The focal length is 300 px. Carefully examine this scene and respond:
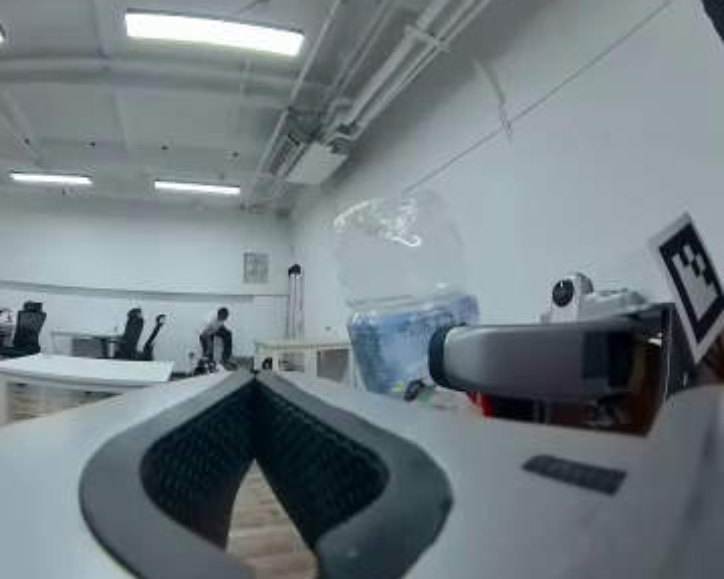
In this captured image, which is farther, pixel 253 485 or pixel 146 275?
pixel 146 275

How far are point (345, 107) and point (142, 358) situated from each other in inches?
166.00

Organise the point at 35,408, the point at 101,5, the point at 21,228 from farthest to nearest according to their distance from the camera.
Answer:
the point at 21,228 → the point at 35,408 → the point at 101,5

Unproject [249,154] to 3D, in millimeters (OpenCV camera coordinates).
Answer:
(-1510, -1898, 3776)

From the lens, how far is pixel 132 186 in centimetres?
366.8

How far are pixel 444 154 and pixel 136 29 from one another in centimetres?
242.7

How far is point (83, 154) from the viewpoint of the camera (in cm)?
265.9

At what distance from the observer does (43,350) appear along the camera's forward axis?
2908 millimetres

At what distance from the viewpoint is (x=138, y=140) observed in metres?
2.876

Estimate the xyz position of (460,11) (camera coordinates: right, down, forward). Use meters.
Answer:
(0.754, -1.613, 1.468)

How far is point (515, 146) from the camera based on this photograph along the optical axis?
1.876 m

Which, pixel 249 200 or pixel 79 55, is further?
pixel 249 200

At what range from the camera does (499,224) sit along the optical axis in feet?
6.798

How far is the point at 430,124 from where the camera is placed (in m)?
2.468

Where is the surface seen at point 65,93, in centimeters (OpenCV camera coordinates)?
(-303.1, -204.1, 174.4)

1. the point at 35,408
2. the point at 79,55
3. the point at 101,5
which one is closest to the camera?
the point at 101,5

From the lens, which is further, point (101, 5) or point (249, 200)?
point (249, 200)

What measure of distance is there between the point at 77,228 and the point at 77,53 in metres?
3.097

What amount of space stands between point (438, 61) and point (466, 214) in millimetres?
1352

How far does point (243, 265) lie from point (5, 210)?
14.517 feet

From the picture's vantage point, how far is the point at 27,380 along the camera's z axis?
0.824 meters

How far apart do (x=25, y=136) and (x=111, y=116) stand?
4.703 feet

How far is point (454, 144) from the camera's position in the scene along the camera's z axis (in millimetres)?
2288
